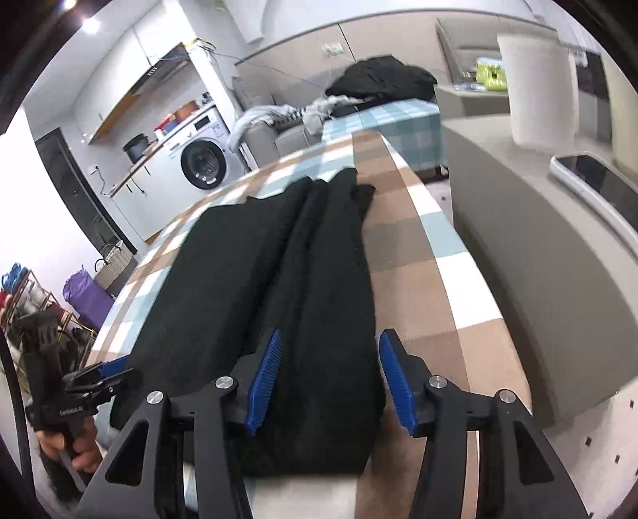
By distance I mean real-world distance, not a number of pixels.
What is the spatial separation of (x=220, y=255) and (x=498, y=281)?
36.7 cm

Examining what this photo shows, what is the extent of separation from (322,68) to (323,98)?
0.837m

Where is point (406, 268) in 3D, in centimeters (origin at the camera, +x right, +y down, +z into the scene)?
(6.6, -0.7, 20.0)

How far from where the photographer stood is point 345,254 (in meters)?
0.209

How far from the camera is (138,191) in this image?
2159 mm

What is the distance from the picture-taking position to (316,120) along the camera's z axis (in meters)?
1.444

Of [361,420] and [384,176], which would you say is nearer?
[361,420]

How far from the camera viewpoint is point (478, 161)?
9.25 inches

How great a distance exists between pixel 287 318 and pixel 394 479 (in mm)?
128

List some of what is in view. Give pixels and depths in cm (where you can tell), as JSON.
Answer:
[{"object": "grey counter", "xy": [538, 256], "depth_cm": 16.6}, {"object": "paper roll", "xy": [538, 88]}, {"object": "phone", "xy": [597, 180]}, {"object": "garment", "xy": [279, 272], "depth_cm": 21.8}]

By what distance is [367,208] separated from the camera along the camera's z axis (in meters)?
0.278

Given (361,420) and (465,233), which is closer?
(361,420)

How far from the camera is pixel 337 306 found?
17.2 centimetres

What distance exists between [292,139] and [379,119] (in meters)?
0.847

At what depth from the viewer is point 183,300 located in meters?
0.236

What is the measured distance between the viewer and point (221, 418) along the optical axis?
5.6 cm

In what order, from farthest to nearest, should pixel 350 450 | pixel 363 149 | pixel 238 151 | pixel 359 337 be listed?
1. pixel 238 151
2. pixel 363 149
3. pixel 359 337
4. pixel 350 450

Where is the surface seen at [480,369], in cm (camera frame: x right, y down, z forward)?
(9.3, 5.6, 12.0)
